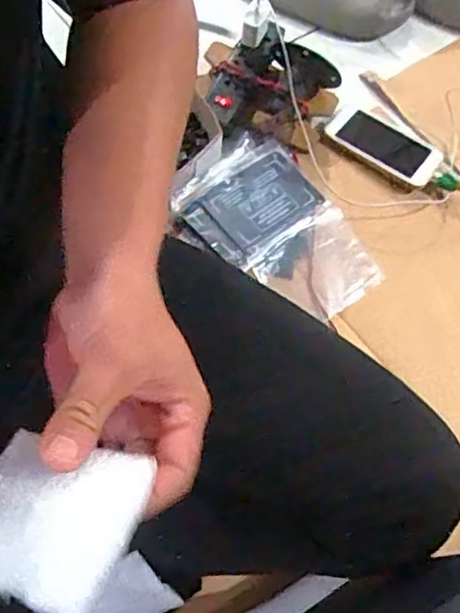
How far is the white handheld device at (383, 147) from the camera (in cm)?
85.3
